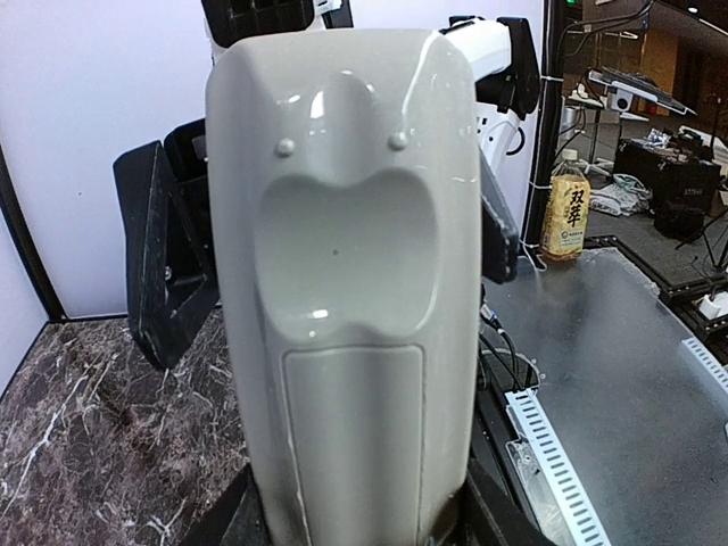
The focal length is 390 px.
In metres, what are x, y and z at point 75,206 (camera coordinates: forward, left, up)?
(0.596, 0.522, 0.127)

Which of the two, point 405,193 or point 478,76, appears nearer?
point 405,193

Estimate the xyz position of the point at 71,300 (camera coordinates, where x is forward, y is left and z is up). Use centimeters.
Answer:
(69.9, 62.0, -5.8)

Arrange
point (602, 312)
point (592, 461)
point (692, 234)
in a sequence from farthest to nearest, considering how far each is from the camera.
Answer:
point (692, 234) > point (602, 312) > point (592, 461)

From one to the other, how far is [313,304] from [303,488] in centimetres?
3.9

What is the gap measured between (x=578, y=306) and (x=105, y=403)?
0.78m

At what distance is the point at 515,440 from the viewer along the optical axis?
40.5 cm

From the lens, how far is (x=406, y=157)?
0.197 feet

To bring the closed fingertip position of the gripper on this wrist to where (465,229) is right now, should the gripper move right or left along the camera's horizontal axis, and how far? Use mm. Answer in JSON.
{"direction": "right", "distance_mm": 17}

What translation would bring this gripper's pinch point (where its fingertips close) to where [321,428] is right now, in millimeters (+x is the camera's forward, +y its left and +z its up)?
(-24, 9, 26)

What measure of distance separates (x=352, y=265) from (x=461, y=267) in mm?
20

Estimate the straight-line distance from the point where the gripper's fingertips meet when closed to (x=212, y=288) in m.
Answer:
0.09

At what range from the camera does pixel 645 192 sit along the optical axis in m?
2.58

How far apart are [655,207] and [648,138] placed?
2.205ft

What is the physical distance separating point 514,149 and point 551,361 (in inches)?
11.76

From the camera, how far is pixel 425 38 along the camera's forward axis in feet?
0.20

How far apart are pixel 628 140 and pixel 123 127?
3.65m

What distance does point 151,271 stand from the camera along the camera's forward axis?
9.2 centimetres

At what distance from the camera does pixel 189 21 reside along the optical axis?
1.546ft

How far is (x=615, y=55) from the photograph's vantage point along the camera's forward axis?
2.81 meters

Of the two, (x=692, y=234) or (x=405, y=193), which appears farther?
(x=692, y=234)

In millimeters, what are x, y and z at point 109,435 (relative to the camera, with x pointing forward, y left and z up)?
(423, 328, -216)

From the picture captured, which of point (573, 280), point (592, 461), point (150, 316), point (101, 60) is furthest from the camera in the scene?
point (573, 280)

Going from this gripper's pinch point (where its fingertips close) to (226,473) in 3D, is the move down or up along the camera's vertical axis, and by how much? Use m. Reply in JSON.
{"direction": "down", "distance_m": 0.174}

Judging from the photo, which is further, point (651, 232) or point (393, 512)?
point (651, 232)

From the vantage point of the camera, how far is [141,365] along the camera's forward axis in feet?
1.75

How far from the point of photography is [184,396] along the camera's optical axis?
0.49 metres
